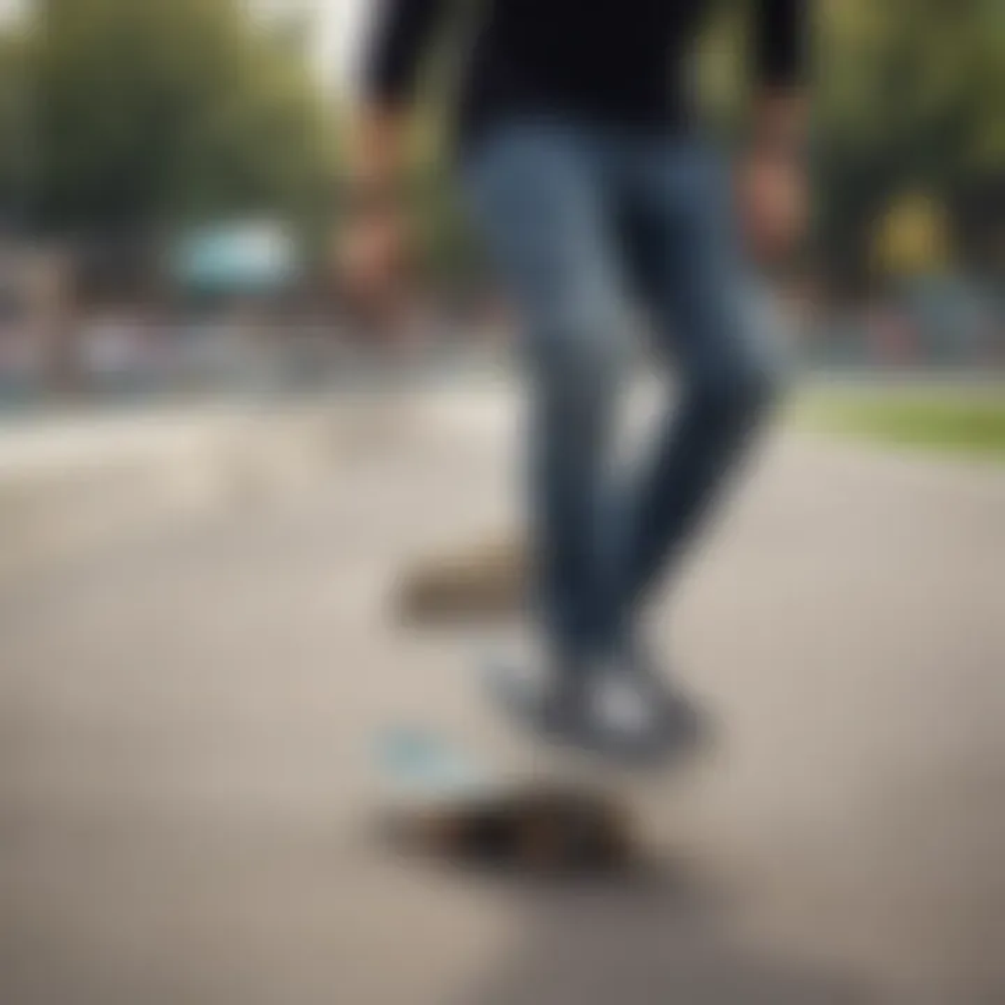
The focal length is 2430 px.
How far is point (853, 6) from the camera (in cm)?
372.8
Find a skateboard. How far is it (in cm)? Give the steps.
Location: (494, 813)
Edge pixels: (383, 776), (634, 849)
Size in the image = sqrt((634 - 383)^2 + (849 - 776)^2) = 261 px
True size ≈ 41.3 cm
Depth = focal length * true size / size in the image = 2430 * 41.3 / 261 = 384.5 cm
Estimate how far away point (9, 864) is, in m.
3.876
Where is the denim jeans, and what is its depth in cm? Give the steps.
Location: (577, 356)
Edge pixels: (606, 130), (627, 641)
Size in the image = sqrt((627 - 606)^2 + (641 - 130)^2) = 511 px
True size ≈ 78.5 cm
Depth = focal length * true size / size in the image = 2430 * 78.5 / 511 = 373.3 cm
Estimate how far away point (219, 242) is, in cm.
394.6
